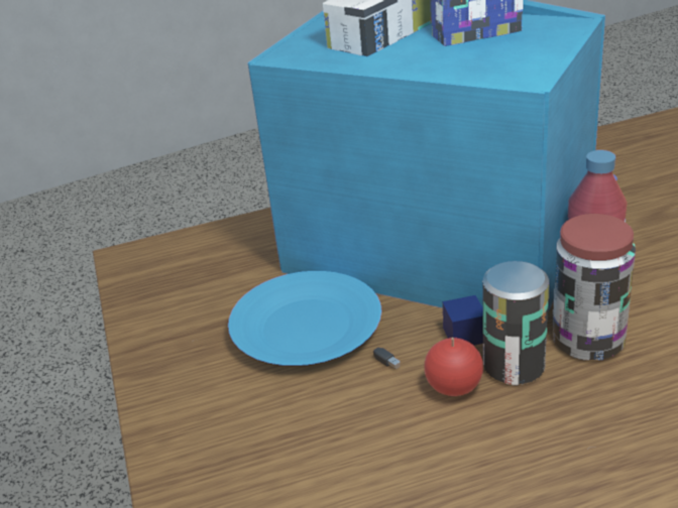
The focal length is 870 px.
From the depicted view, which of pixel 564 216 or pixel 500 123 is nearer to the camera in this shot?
pixel 500 123

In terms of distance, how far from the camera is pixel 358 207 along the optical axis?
1038mm

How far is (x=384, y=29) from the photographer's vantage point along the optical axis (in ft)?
3.248

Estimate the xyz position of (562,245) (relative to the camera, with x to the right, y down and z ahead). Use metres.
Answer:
(0.233, -0.009, 0.908)

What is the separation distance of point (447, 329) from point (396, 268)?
10.5 centimetres

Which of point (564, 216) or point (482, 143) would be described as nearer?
point (482, 143)

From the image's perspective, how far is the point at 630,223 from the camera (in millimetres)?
1179

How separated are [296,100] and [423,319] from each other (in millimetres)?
301

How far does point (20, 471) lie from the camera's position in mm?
2047

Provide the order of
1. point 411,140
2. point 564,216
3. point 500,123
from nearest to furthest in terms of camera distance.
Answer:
point 500,123
point 411,140
point 564,216

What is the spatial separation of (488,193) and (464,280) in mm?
127

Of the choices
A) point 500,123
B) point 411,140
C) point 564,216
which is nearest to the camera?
point 500,123

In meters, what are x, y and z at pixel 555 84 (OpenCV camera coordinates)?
(0.215, -0.169, 0.868)

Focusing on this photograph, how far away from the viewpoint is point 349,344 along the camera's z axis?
99.7 cm

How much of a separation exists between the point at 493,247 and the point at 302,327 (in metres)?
0.249

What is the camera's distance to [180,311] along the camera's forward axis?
1107 millimetres

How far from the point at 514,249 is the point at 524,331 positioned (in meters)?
0.114

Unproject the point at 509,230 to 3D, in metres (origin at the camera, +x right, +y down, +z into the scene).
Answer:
(0.187, -0.026, 0.956)

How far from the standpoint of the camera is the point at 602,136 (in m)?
1.397

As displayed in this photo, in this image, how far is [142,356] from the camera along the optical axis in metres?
1.038

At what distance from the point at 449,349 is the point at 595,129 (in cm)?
38.0

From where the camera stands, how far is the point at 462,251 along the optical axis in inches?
39.42
